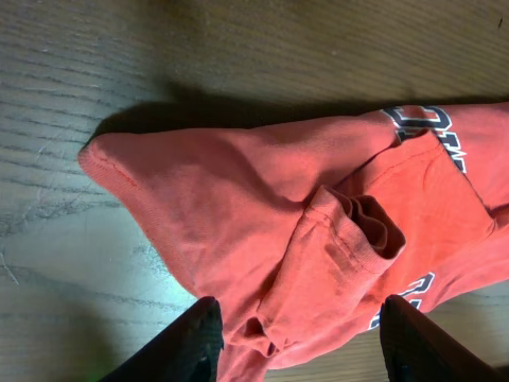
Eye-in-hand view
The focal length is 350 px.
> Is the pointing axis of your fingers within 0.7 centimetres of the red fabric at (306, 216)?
No.
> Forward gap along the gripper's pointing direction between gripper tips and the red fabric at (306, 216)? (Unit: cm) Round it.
8 centimetres.
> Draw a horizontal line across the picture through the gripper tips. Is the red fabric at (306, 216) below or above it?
Above.
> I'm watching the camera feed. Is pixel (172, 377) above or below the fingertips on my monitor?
Below.
